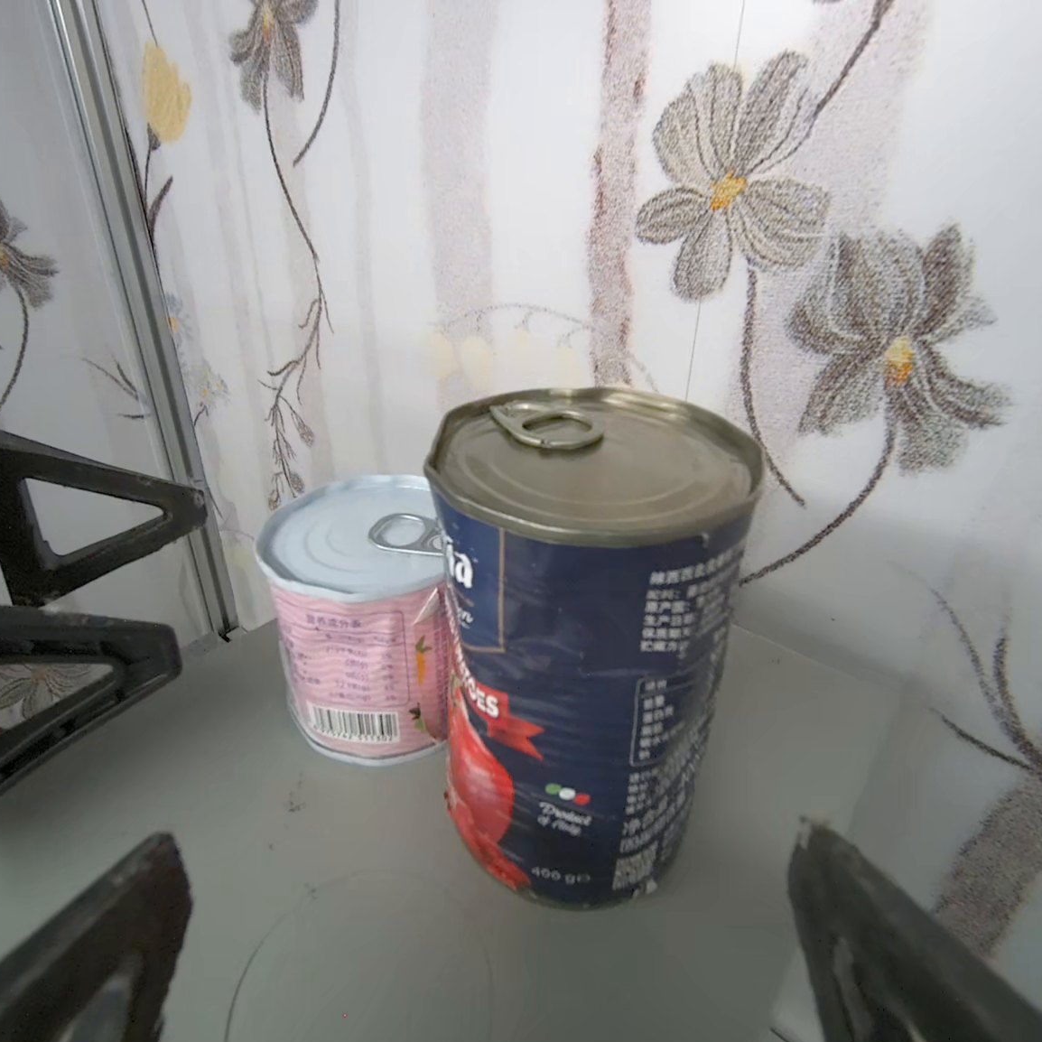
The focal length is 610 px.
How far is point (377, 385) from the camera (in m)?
0.515
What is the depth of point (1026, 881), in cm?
32.3
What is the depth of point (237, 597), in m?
0.834
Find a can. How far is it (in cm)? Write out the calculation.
Pixel: (593, 487)
Edge pixels: (449, 617), (720, 673)
Size in the image = √((720 - 449)² + (673 - 617)²) = 277 px
Physical size ≈ 6.0 cm
Depth = focal length · physical size / size in the image = 610 · 6.0 / 277 = 13.2 cm
